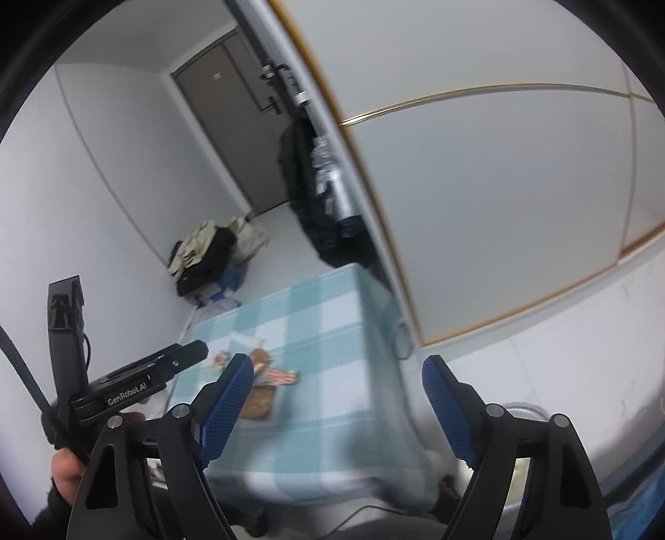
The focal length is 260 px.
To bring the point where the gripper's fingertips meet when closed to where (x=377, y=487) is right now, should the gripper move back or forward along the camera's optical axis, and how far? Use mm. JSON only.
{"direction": "forward", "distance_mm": 98}

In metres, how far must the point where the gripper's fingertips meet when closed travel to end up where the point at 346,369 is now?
0.223

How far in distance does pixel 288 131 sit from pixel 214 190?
205.8cm

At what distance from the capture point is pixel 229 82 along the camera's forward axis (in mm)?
1697

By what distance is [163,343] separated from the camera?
117.5cm

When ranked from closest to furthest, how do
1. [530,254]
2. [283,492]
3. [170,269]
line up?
[283,492], [530,254], [170,269]

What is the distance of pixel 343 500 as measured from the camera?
23.2 cm

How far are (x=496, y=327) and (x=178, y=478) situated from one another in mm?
749

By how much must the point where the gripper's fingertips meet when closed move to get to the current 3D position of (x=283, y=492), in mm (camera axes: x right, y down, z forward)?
(-72, 229, 118)

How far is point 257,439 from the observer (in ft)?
1.015

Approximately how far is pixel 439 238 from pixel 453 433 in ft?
1.353

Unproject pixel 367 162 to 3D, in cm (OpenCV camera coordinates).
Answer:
(4.2, -18.6, 34.6)

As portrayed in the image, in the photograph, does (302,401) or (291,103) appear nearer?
(302,401)

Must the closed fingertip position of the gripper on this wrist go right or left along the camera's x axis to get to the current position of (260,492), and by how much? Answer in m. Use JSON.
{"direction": "left", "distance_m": 0.109}

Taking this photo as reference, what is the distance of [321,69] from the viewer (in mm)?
252

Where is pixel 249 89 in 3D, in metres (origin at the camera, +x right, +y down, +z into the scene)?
(-0.845, -1.878, 1.777)

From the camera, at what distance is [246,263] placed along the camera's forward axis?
180.7cm

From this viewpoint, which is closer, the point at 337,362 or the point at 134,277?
the point at 337,362

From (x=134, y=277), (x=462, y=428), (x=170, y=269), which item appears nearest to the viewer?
(x=462, y=428)

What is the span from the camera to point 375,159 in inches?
13.52

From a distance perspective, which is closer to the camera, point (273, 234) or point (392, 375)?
point (392, 375)

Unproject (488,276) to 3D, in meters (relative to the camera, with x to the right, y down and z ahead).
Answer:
(0.329, -0.026, 0.497)

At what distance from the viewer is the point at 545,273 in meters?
0.497

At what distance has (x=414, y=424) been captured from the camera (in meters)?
0.616

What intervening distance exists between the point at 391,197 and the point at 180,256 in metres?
1.367

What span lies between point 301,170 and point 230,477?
1.954 feet

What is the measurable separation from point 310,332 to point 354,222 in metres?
0.242
